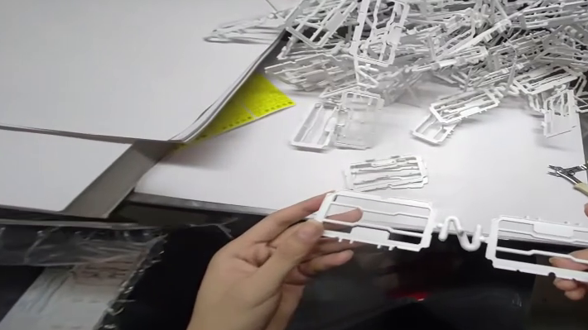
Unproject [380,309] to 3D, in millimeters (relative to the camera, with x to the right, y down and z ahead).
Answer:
(122, 306, 434)

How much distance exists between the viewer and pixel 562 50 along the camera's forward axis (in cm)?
20.8

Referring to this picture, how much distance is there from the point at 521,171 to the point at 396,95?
0.700 feet

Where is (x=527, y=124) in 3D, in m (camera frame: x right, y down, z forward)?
(0.285, -0.072, 0.263)

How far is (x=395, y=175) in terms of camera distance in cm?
29.7

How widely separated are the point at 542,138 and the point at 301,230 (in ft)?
1.013

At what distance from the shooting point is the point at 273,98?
0.405 metres

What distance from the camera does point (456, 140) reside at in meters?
0.287

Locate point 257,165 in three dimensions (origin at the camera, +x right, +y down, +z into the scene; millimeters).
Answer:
(-36, 0, 362)

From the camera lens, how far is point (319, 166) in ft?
1.094

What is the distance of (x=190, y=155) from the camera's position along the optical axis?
399 millimetres

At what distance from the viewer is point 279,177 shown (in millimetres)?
346

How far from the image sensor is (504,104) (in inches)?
11.31

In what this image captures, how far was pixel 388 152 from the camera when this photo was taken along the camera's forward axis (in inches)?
12.21
